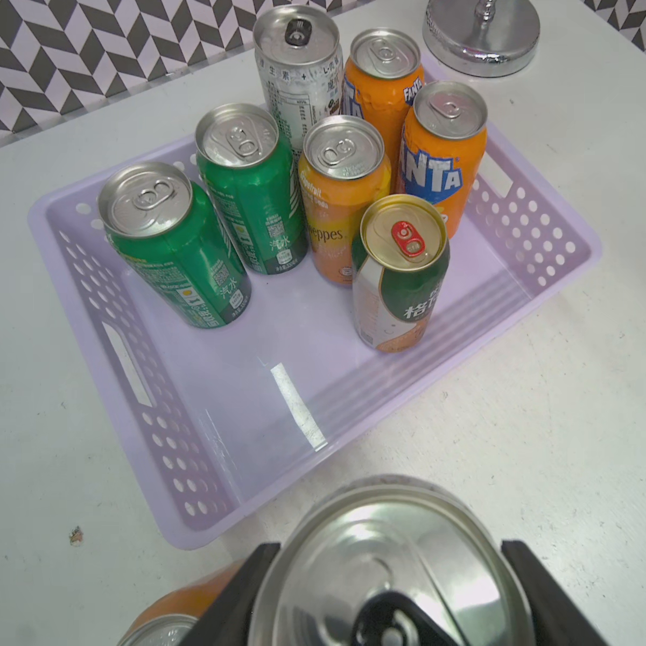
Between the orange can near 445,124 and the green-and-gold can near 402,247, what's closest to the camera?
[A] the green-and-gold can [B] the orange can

A

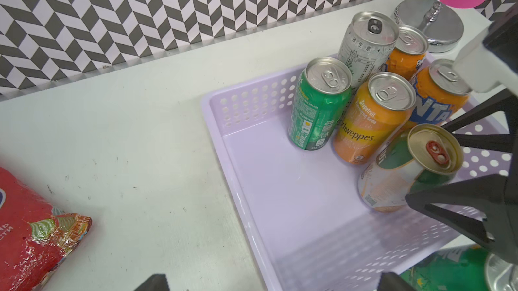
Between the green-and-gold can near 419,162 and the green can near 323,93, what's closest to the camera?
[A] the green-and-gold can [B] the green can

A

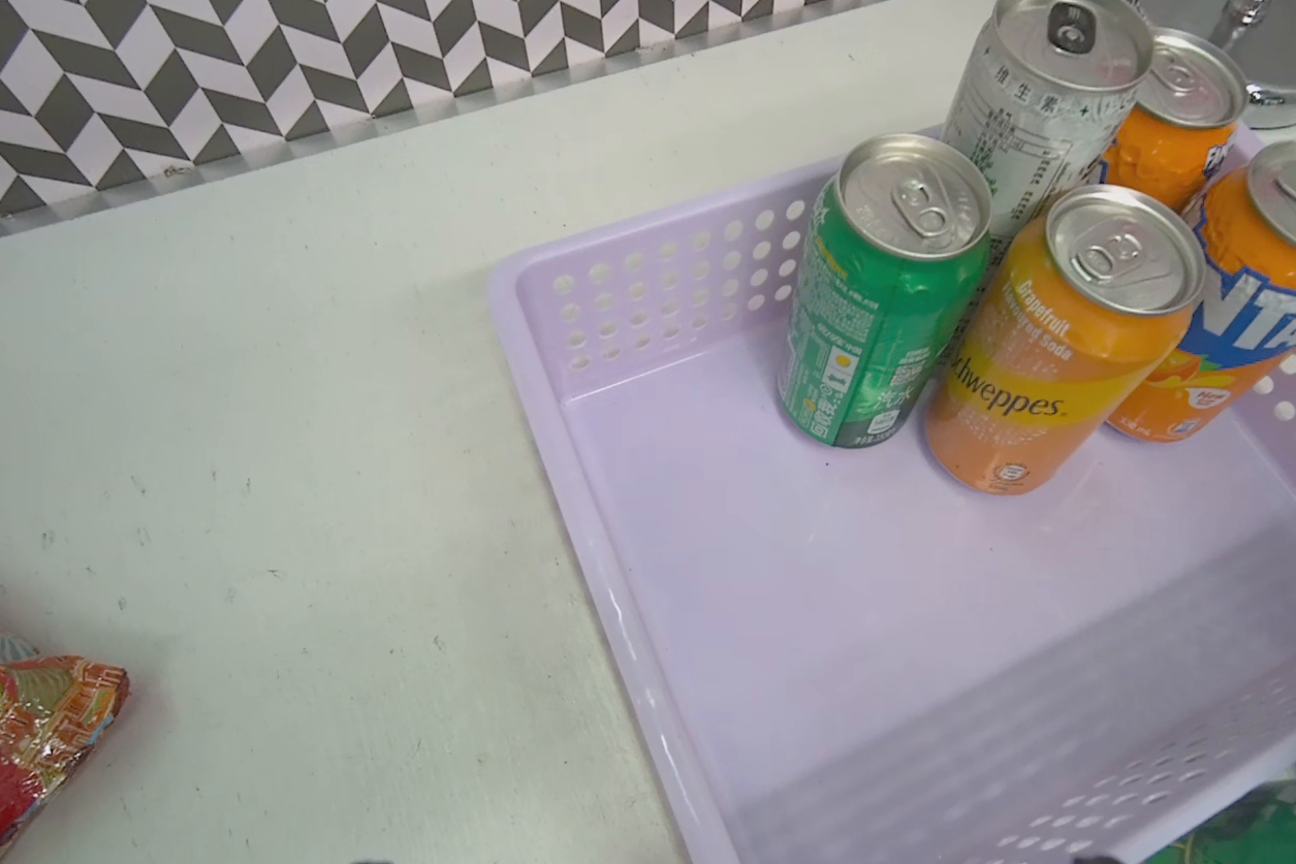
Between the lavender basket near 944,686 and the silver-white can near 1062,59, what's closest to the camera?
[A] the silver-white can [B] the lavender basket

A

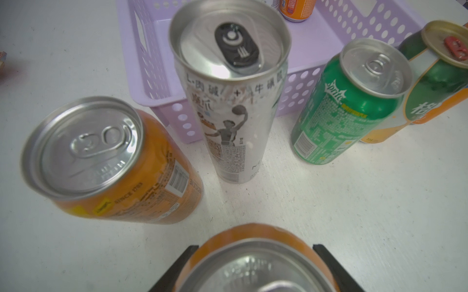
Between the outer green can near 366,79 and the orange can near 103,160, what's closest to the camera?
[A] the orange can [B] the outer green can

A

